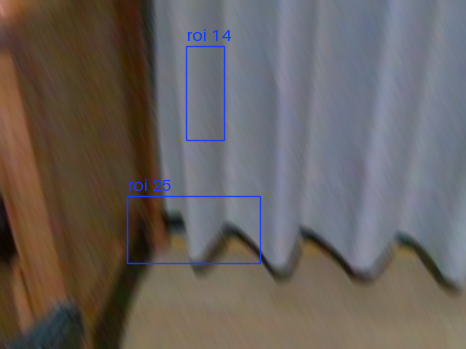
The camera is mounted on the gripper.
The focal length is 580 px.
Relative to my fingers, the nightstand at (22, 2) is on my left.
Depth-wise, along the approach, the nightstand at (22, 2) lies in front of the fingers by 36.7 cm.
